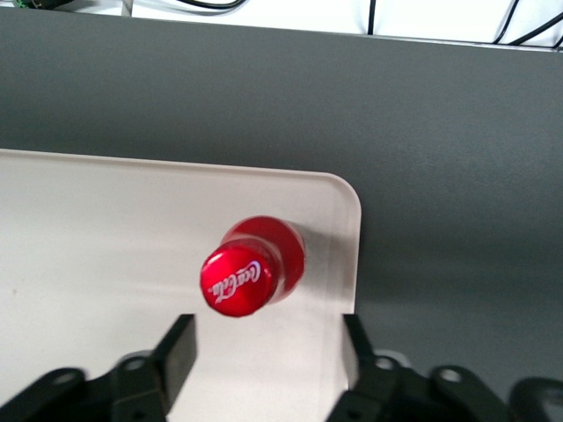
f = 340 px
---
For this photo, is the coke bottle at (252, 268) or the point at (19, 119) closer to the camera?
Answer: The coke bottle at (252, 268).
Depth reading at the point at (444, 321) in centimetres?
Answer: Approximately 29.7 centimetres.
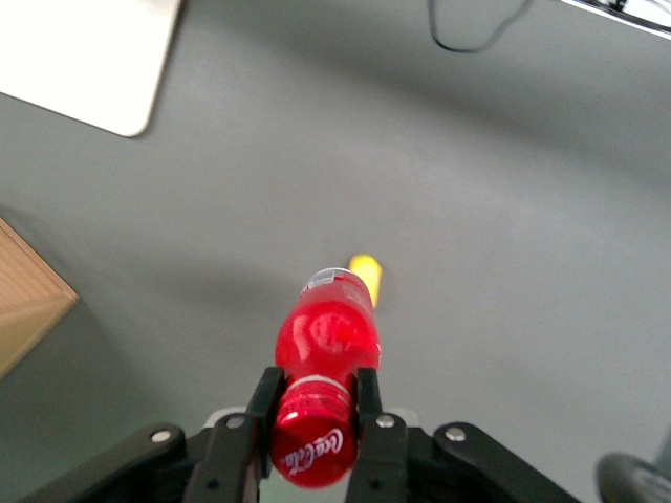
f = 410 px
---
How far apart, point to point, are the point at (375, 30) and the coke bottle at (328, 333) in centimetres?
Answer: Approximately 56.4 centimetres.
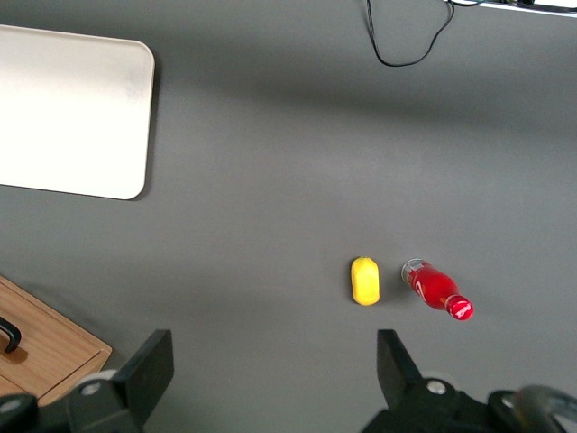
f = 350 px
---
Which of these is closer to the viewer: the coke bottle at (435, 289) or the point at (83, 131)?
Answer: The coke bottle at (435, 289).
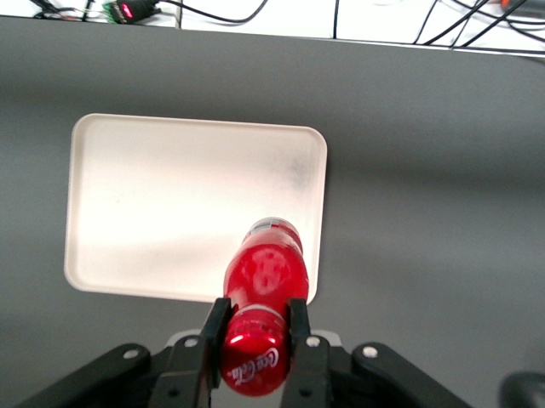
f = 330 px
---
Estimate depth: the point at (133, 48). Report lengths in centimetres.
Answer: Approximately 48.6 centimetres.
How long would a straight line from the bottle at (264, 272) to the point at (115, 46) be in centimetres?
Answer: Approximately 49.0 centimetres.
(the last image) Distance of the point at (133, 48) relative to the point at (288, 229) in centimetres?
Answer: Approximately 43.4 centimetres.
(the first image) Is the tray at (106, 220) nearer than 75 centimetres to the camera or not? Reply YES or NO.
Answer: YES.
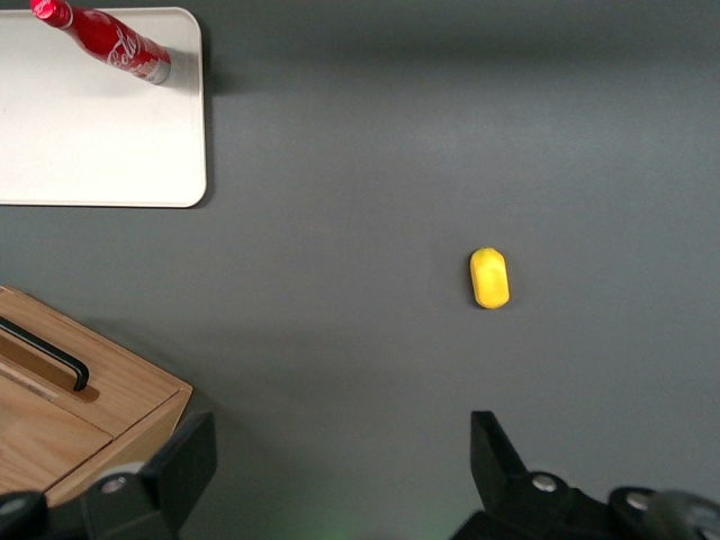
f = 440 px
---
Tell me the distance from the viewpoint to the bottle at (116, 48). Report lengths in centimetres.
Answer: Approximately 49.4 centimetres.
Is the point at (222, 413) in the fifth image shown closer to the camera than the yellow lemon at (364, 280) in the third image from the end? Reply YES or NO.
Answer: NO.
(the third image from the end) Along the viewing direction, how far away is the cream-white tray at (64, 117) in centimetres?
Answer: Approximately 59.3 centimetres.
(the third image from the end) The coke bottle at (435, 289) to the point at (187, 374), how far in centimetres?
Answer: Approximately 45.8 centimetres.
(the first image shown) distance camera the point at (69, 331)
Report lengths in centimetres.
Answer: Approximately 30.3 centimetres.
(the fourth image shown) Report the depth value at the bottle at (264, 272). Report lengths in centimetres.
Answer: Approximately 15.0 centimetres.
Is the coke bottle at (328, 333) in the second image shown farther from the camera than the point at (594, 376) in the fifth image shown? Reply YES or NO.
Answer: NO.
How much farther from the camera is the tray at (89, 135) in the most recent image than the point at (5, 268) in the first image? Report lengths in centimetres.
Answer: 31.1 centimetres.
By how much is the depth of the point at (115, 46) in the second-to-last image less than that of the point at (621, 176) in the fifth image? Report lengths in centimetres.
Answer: 7.8 centimetres.
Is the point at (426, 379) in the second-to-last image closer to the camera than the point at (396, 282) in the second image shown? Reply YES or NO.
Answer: YES.
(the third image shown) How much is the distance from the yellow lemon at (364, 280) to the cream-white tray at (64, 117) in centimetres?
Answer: Approximately 57.9 centimetres.
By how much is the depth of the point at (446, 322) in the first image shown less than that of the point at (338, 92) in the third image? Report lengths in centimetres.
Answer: 28.4 centimetres.
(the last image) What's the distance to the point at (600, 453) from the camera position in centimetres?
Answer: Approximately 62.6 centimetres.
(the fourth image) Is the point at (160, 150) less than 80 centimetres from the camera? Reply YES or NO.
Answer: YES.
